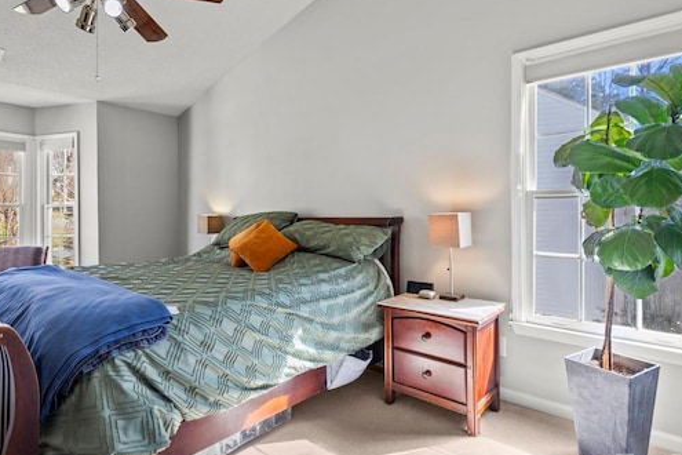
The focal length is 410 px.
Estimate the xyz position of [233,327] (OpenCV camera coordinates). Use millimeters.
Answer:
(-514, 475, 1911)

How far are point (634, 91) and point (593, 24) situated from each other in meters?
0.44

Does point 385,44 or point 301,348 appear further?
point 385,44

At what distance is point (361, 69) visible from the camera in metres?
3.47

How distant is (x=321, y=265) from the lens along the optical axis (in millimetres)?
2861

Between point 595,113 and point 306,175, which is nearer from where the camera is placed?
point 595,113

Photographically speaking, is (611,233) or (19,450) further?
(611,233)

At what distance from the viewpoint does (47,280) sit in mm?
2141

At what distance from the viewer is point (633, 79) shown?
1832mm

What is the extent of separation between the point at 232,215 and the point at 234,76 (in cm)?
156

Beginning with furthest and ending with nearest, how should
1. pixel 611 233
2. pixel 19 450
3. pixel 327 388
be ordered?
pixel 327 388 > pixel 611 233 > pixel 19 450

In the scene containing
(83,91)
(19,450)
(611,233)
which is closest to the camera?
(19,450)

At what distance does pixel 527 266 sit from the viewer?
2.66 metres

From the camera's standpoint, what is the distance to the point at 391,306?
263 cm

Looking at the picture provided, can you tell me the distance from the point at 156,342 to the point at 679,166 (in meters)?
2.31

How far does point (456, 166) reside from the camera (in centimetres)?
294

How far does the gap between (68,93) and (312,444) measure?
14.4 ft

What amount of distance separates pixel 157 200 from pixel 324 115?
271cm

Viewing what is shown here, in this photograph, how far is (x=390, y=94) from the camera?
3.29 meters

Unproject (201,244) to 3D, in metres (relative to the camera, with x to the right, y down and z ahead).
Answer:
(-1.76, 0.22, 5.07)

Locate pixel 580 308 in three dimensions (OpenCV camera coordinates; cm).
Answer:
(141, 48, 252)

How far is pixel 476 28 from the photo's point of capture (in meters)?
2.86

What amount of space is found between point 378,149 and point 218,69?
2.34 metres
